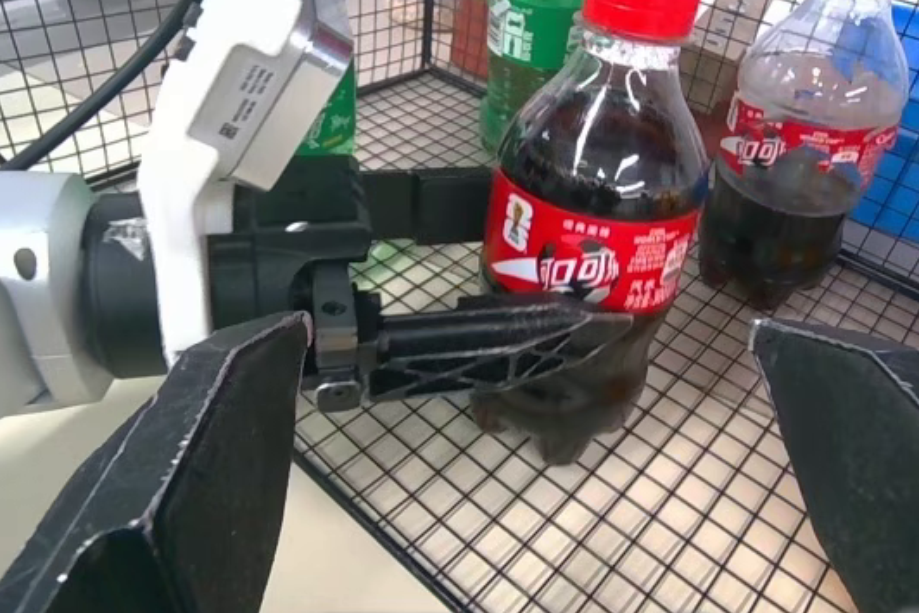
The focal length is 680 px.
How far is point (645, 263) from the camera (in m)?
0.197
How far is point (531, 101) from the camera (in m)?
0.209
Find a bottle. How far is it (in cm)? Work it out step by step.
Pixel: (823, 83)
Opposite edges: (736, 92), (895, 133)
Apparent span = √((895 − 736)² + (133 − 92)²) = 164 px
True span ≈ 6.4 cm
Depth = focal length × true span ÷ apparent span = 680 × 6.4 ÷ 164 = 26.5 cm
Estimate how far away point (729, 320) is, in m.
0.320
